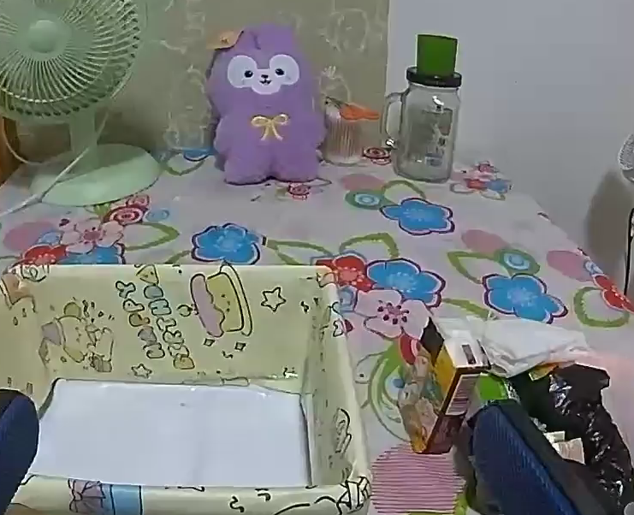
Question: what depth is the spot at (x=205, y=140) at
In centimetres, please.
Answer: 74.8 centimetres

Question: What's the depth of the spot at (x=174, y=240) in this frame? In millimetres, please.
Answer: 510 millimetres

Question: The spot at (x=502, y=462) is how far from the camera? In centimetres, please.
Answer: 9.6 centimetres

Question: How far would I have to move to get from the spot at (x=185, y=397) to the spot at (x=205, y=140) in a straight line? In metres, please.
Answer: 0.511 metres

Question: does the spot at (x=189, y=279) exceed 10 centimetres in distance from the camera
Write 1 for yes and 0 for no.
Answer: 1

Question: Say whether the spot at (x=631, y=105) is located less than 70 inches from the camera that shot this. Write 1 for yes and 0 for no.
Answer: 1

